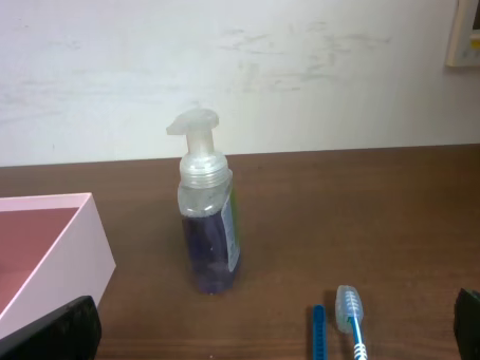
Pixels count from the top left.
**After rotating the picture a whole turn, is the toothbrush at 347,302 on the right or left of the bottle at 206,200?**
right

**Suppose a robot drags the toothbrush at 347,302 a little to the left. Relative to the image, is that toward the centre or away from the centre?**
toward the centre

